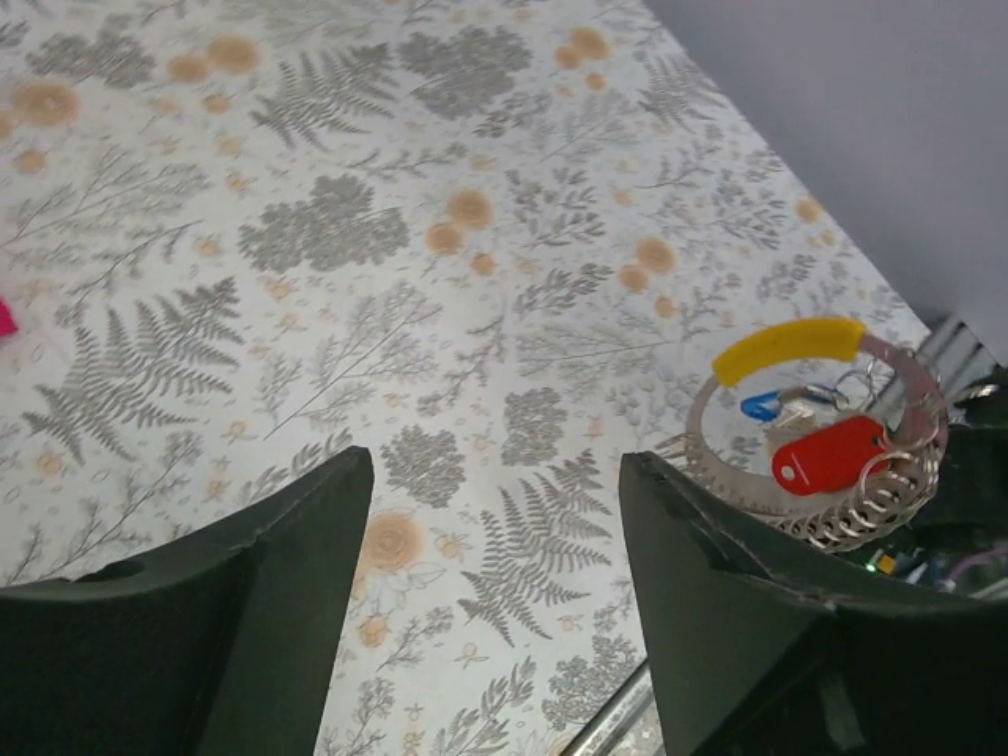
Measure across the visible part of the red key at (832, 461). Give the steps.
True size ≈ 2.3 cm
Edges: (820, 431), (843, 489)
Apparent size = √((843 - 820)² + (489 - 431)²) = 62 px
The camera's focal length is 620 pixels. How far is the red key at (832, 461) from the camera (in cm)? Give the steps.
Distance = focal length · true size / apparent size = 620 · 2.3 / 62 = 23.0 cm
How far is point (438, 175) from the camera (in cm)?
53.6
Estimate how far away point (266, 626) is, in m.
0.085
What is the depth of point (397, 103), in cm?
55.0
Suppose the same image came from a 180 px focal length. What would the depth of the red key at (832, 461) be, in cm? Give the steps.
Distance = focal length · true size / apparent size = 180 · 2.3 / 62 = 6.7 cm
